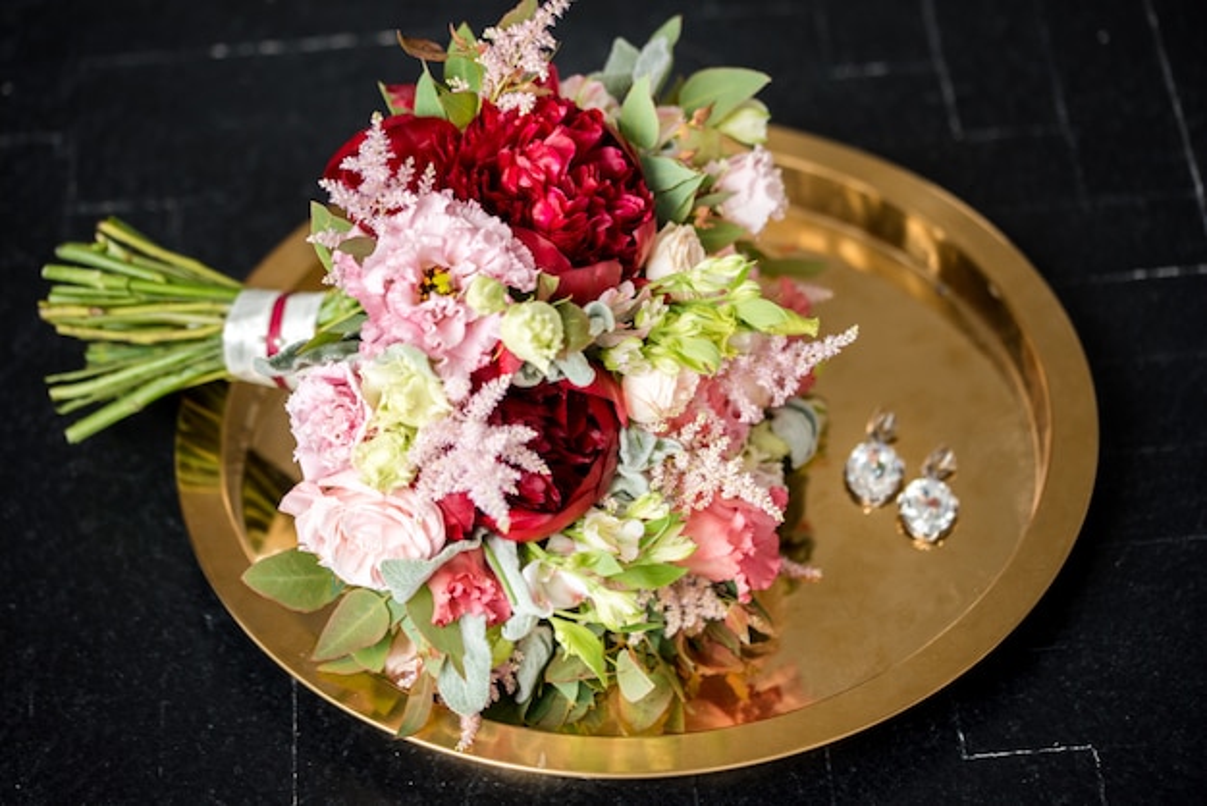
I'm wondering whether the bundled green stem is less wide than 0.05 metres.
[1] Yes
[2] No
2
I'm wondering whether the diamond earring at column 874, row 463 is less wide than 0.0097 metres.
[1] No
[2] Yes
1
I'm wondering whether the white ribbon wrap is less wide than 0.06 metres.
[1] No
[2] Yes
2
